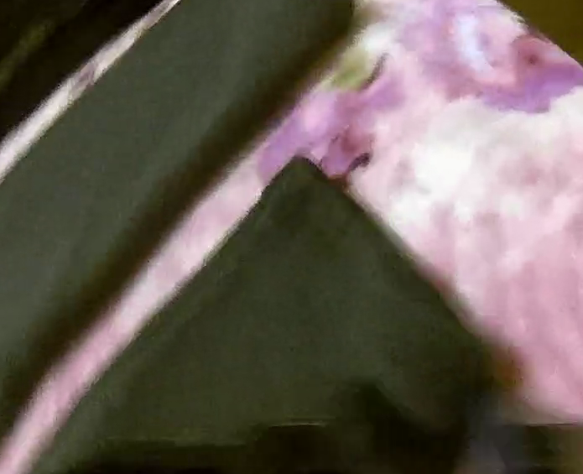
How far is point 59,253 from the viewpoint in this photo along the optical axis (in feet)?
0.897

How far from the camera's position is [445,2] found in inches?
9.90

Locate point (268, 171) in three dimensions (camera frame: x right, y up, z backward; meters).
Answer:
(-0.009, 0.025, -0.242)

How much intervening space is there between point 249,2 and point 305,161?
0.100m

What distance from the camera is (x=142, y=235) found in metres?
0.257

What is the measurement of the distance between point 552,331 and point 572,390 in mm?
18

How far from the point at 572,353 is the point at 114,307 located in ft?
0.583

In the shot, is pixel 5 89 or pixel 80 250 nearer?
pixel 80 250

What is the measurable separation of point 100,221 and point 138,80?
76 millimetres

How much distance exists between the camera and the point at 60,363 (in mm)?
255

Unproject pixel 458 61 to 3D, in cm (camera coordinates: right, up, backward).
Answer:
(6.1, 6.6, -22.6)

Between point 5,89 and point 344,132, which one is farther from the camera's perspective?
point 5,89

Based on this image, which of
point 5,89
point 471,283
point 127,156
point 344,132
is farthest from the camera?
point 5,89

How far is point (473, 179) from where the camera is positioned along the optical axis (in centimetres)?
19.6

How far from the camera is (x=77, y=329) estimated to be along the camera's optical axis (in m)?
0.257

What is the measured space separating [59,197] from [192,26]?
0.104 metres

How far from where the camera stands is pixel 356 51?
250 mm

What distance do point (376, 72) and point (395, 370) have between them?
135 millimetres

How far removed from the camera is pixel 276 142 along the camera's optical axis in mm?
248

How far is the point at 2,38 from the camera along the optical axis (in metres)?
0.360

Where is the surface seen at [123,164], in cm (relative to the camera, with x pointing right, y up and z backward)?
(-7.6, 3.2, -27.8)

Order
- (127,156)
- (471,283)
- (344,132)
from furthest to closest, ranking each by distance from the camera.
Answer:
(127,156)
(344,132)
(471,283)
